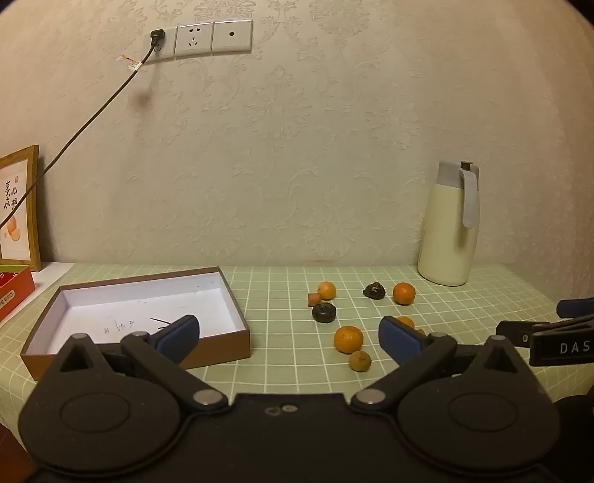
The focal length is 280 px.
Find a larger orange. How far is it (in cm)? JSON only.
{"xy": [347, 337], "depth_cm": 34.7}
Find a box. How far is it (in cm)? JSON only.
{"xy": [106, 309], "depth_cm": 40.9}
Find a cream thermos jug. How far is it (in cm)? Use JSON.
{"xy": [450, 225], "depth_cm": 50.5}
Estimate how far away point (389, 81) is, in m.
0.521
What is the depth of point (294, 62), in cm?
50.0
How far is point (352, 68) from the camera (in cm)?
50.9
